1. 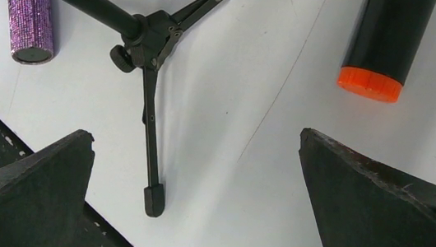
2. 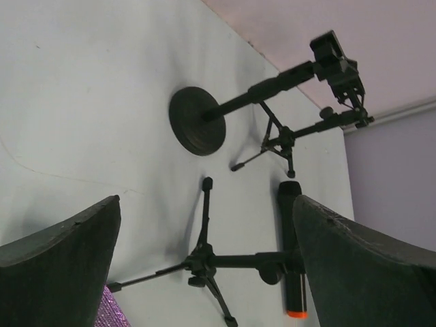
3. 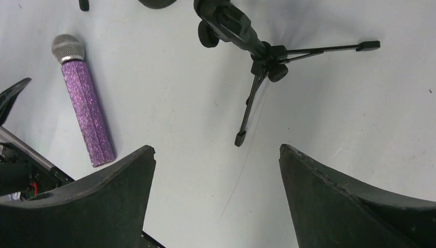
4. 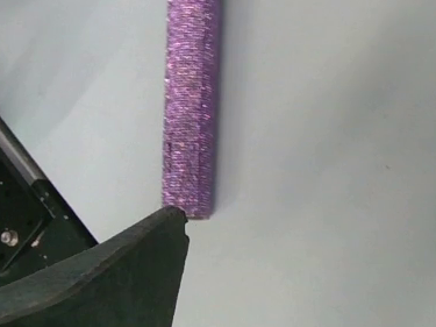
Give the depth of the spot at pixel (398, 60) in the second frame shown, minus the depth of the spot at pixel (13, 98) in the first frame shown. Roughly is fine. 37 centimetres
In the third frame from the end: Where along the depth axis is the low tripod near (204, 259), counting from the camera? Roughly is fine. ~35 centimetres
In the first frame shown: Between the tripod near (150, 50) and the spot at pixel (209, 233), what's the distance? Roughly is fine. ~13 centimetres
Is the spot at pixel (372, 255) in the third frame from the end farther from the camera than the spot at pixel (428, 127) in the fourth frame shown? No
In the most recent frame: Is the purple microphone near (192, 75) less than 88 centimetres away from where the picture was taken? Yes
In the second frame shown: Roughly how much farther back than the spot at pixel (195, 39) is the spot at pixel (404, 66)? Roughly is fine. ~23 centimetres
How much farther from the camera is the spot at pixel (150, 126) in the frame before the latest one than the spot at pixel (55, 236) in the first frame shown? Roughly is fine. 29 centimetres
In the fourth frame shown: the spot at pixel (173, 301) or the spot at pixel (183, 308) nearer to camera The spot at pixel (173, 301)
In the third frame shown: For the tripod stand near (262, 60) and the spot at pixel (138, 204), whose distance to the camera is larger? The tripod stand near (262, 60)
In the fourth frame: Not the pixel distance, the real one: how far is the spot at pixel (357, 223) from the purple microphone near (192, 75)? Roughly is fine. ~17 centimetres
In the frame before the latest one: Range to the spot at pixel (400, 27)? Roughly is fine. ~26 centimetres
